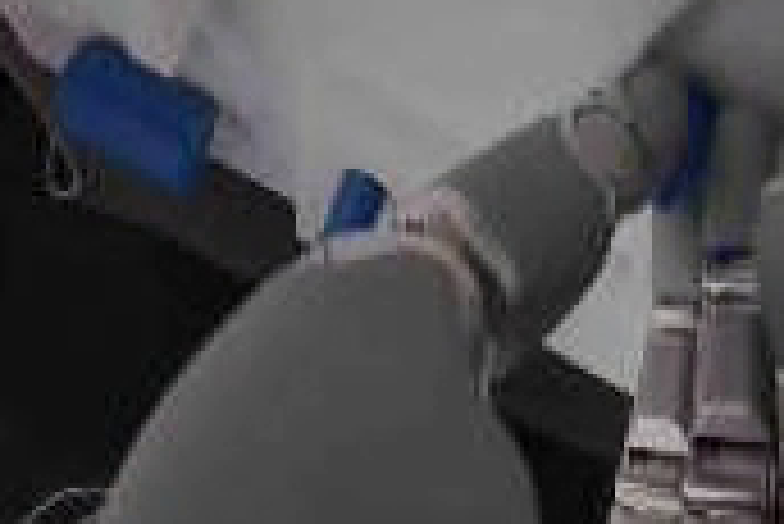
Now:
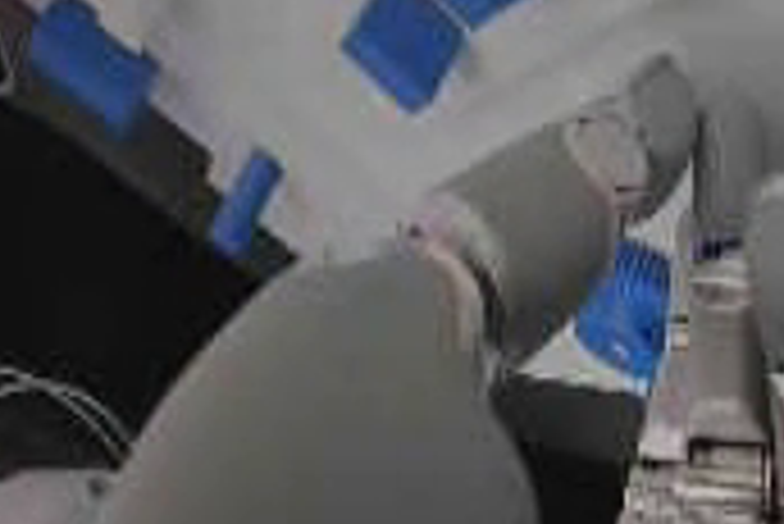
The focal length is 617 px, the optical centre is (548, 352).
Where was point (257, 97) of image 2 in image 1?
[344, 109]
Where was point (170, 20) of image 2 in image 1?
[213, 26]
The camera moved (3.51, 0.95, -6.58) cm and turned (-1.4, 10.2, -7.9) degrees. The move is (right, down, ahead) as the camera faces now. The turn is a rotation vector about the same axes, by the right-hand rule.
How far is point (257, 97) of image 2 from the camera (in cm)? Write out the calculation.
Same point in image 1: (344, 109)
Lens distortion: too large to triangulate
Estimated depth ≈ 21.3 cm
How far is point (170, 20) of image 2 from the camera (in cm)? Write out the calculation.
Same point in image 1: (213, 26)
Lens distortion: too large to triangulate
Estimated depth ≈ 20.4 cm
